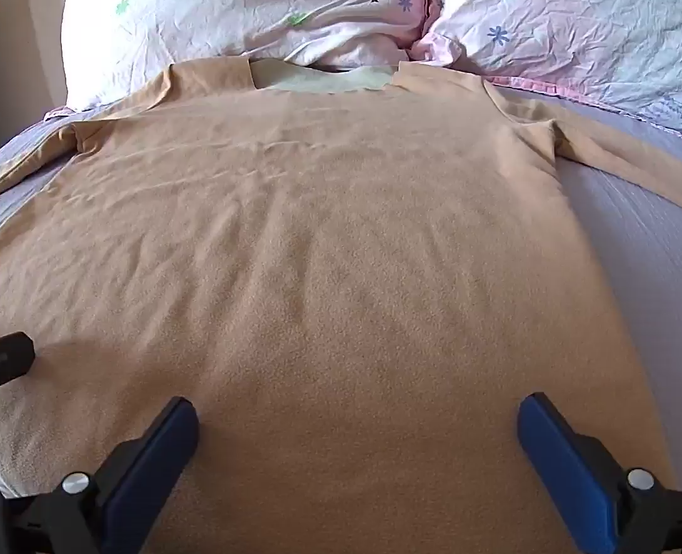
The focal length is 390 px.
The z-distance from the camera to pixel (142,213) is 203 mm.
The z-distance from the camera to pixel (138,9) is 346 mm.
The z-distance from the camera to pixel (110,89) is 420 mm.
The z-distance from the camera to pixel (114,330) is 138 mm.
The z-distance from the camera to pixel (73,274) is 167 mm.
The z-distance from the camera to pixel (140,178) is 238 mm.
